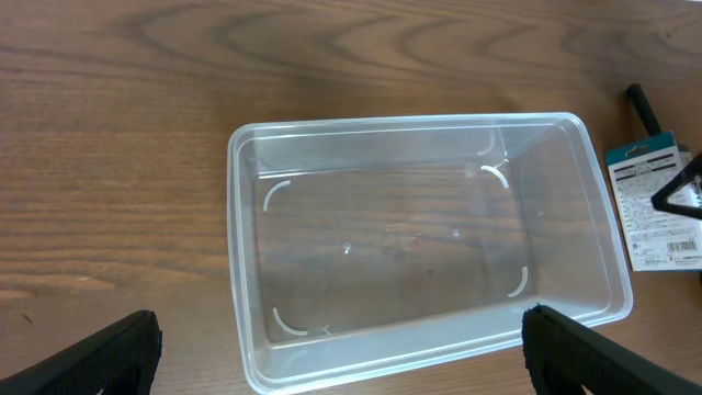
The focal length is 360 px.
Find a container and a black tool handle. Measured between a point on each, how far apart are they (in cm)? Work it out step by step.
Container: at (239, 252), depth ≈ 23.6 cm
Black tool handle: at (642, 105), depth ≈ 46.4 cm
Offset across the image ≈ 48.2 cm
Depth offset = 46.4 - 23.6 = 22.8 cm
Straight-line distance = √(offset across the image² + depth offset²) = √(48.2² + 22.8²) = 53.3 cm
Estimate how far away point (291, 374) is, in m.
0.251
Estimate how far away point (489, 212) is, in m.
0.399
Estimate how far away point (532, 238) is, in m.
0.403
